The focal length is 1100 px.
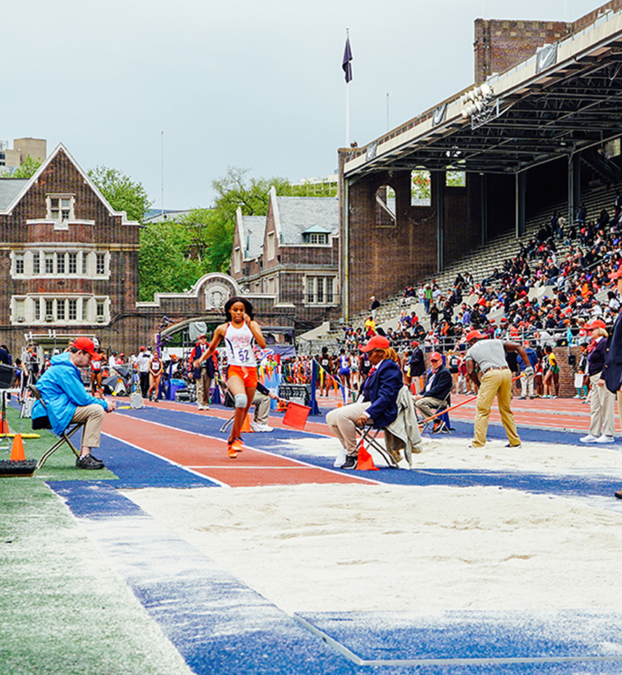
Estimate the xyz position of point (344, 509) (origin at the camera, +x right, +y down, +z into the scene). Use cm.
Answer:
(26, 135, 855)

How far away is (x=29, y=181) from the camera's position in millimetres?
69134

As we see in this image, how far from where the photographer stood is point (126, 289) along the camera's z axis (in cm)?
6852

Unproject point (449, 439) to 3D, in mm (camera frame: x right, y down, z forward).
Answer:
(2350, 1729, 18604)

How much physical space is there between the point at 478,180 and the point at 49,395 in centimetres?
5482

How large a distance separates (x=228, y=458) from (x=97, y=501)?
15.7 feet

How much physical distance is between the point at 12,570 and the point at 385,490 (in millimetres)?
4599

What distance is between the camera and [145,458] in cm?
1413

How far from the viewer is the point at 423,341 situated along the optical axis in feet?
151

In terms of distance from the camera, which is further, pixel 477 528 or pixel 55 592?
pixel 477 528

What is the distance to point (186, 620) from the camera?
4.78m

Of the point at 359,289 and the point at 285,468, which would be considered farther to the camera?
the point at 359,289

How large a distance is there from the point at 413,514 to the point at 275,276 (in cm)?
6554

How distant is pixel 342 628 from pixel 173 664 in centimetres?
86

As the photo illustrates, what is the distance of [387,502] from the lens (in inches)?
355

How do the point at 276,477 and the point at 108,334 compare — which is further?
the point at 108,334

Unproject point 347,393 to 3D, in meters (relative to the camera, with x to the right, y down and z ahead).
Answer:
(1.33, 2.02, 39.62)

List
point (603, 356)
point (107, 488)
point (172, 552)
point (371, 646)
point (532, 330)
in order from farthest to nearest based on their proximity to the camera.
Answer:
point (532, 330), point (603, 356), point (107, 488), point (172, 552), point (371, 646)

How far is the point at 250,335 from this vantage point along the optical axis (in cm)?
1403

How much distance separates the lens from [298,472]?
1212 centimetres

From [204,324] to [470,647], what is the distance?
64.2 m

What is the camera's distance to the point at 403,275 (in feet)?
212

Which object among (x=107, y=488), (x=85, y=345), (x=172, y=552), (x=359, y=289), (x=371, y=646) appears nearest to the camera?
(x=371, y=646)
